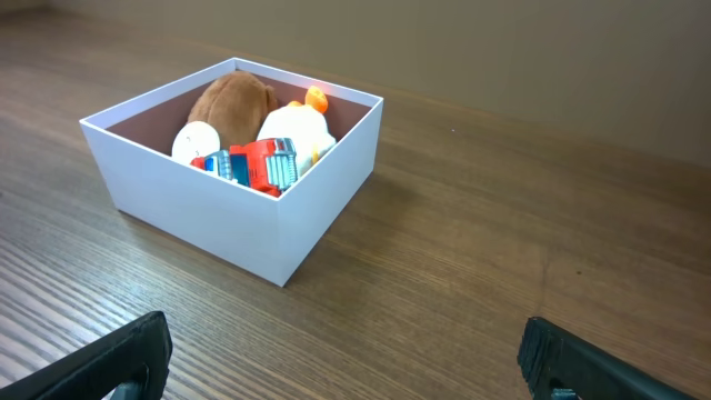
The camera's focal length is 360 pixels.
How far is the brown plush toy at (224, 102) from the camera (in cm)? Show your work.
True size ~ 6.1 cm
Opposite edges: (205, 90), (259, 126)
Apparent size = sqrt((259 - 205)**2 + (126 - 90)**2) = 65 px
Depth = focal length * true size / apparent size = 360 * 6.1 / 65 = 33.8 cm
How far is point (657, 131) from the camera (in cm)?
50.6
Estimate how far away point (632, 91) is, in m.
0.49
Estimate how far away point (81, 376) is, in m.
0.06
